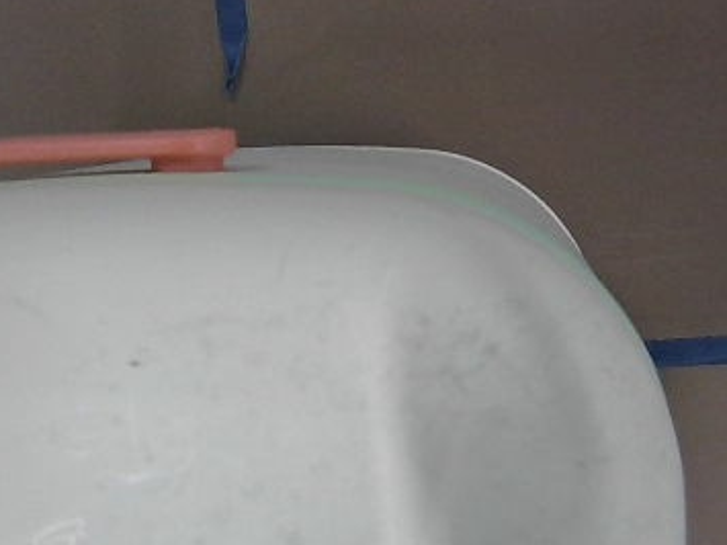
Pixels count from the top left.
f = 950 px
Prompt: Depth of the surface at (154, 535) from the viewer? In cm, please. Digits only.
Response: 15

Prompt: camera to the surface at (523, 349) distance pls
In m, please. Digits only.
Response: 0.14

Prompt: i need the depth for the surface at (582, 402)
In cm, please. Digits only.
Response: 14

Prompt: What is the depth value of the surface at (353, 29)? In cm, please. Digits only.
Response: 30

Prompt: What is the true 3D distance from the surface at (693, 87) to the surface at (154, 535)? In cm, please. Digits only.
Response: 22

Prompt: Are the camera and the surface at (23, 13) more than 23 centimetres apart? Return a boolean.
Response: True

